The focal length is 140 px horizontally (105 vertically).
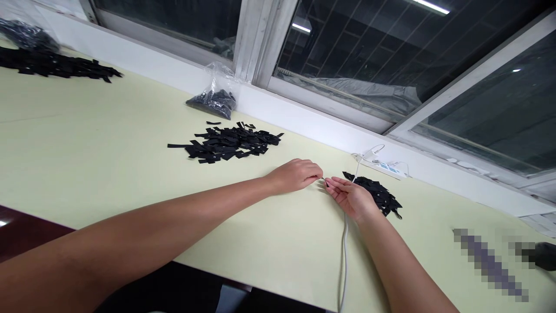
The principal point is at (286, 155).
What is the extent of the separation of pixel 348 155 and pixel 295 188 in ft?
1.579

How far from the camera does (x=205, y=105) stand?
1.655 feet

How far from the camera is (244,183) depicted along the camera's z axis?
25.5cm

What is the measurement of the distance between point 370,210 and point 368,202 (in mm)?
20

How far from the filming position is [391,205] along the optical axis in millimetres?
430

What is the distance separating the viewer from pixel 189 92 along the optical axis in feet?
1.898

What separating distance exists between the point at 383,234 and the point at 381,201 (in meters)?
0.200

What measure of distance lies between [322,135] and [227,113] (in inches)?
16.57

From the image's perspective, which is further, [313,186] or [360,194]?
[313,186]

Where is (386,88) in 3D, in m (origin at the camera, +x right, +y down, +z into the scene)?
(0.512, -0.451, 0.710)

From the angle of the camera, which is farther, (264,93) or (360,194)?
(264,93)

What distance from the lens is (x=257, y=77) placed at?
62.3 centimetres

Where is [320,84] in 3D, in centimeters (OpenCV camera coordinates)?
(18.5, -50.9, 75.2)

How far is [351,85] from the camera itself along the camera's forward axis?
742 mm

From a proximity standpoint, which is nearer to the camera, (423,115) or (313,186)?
(313,186)

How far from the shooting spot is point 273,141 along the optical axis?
0.502 m

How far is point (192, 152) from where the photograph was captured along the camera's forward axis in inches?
13.46

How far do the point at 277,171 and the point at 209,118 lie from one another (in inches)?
16.12

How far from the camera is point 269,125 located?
2.210 ft

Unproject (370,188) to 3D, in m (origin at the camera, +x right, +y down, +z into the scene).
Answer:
(0.265, 0.137, 0.435)

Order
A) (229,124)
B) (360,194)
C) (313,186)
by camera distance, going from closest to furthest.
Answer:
(360,194)
(313,186)
(229,124)

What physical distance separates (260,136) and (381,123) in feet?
1.914

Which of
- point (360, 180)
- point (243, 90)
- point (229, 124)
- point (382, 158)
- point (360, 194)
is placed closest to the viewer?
point (360, 194)
